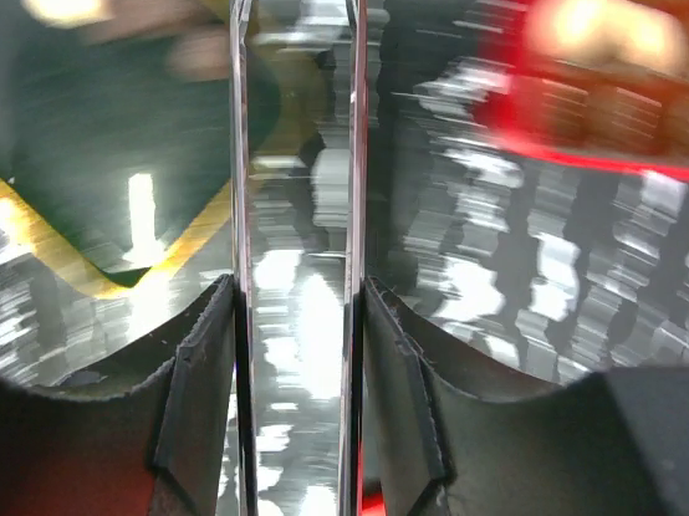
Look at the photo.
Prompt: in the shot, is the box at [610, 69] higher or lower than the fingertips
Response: Higher.

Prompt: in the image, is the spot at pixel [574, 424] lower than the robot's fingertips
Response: Yes.

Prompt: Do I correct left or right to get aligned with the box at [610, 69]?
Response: Right.

